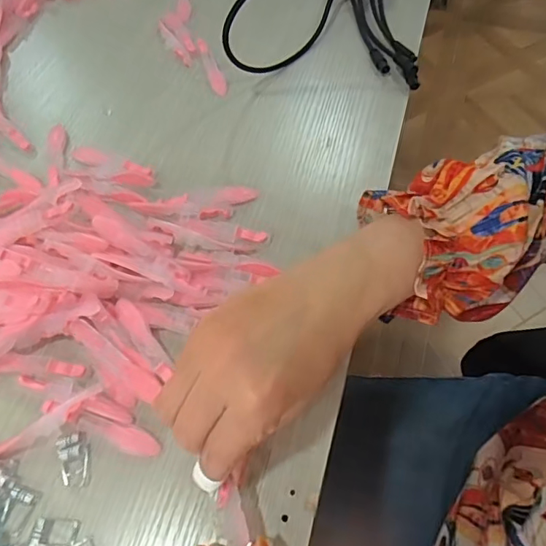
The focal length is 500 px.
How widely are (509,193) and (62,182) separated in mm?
332

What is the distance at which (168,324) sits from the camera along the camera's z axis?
0.350m

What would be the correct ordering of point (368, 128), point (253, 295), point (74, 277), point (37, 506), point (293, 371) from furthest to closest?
point (368, 128) → point (74, 277) → point (37, 506) → point (253, 295) → point (293, 371)

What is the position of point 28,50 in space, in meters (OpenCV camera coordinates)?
(-0.250, -0.230, 0.516)

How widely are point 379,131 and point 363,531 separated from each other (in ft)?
1.170

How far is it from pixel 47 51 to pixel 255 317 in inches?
16.42

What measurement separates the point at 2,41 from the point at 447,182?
471 millimetres

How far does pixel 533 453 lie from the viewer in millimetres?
341

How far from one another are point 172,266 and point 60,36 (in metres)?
0.332

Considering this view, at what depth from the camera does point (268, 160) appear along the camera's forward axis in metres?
0.419

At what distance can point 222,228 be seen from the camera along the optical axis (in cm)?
38.1

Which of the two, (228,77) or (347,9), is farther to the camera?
(347,9)

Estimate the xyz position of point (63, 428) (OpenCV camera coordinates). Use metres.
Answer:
(-0.124, 0.091, 0.323)

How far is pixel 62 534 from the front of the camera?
30.4 centimetres

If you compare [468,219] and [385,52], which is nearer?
[468,219]

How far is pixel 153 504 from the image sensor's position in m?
0.308

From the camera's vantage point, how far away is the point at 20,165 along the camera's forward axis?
43.3cm

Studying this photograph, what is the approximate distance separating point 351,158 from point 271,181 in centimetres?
7.0

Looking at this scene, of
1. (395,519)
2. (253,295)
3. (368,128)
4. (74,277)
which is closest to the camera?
(253,295)

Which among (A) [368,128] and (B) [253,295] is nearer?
(B) [253,295]

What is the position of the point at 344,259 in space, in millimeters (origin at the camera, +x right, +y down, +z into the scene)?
(41, -9, 288)

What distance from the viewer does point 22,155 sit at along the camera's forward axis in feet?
1.435

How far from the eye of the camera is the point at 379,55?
18.05 inches
